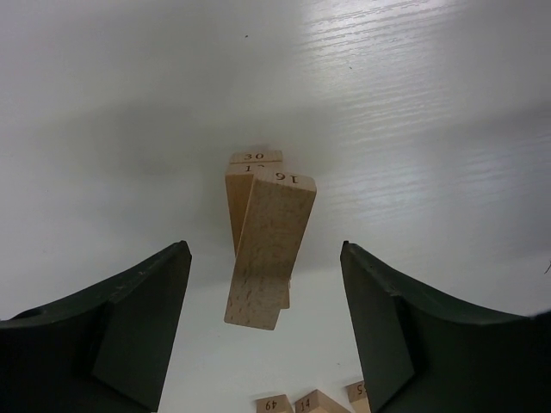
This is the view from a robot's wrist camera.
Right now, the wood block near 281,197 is 3cm from the gripper tips.
